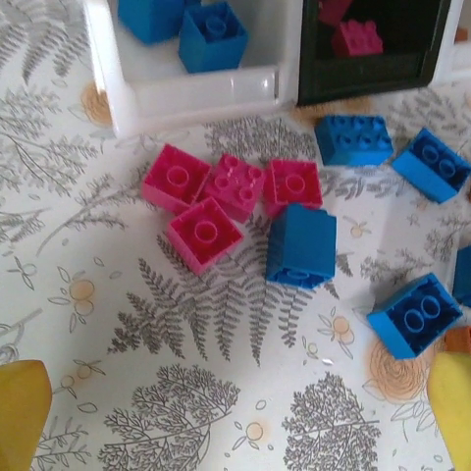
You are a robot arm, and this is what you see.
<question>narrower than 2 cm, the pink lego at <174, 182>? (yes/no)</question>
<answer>no</answer>
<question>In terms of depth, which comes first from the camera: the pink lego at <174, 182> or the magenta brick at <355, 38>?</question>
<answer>pink lego</answer>
